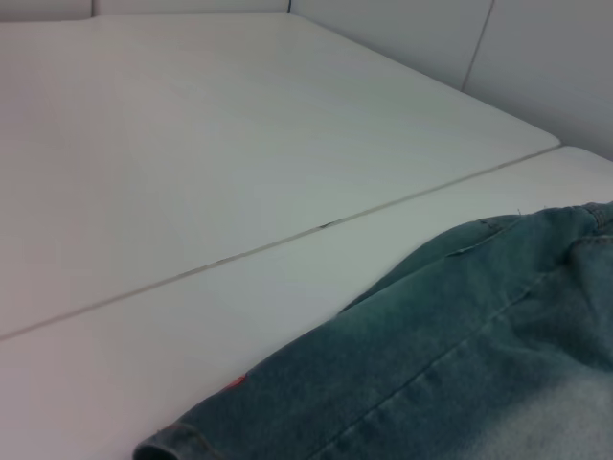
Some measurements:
Input: Pixel (x=44, y=58) is how far from the camera? Roughly is fine.
Output: 0.71 metres.
Input: How much is the distance from pixel (x=302, y=310) to pixel (x=306, y=381)? Roughly is fine.
Output: 0.09 metres.
Input: Estimate the camera's range to pixel (x=527, y=351). Roughly is fine.
Output: 0.37 metres.
Input: How much farther from the camera is pixel (x=195, y=63) than pixel (x=306, y=381)? Roughly is fine.
Output: 0.49 metres.
Input: Is pixel (x=302, y=310) at a shallower depth than pixel (x=130, y=197)? Write 1 for yes and 0 for no.
Output: 1
Input: Please determine how far apart pixel (x=130, y=197) and pixel (x=44, y=58) are. Roughly is fine.
Output: 0.34 metres.
Input: In this picture, how far from the camera is pixel (x=79, y=205)? Roughly is fine.
Output: 0.47 metres.
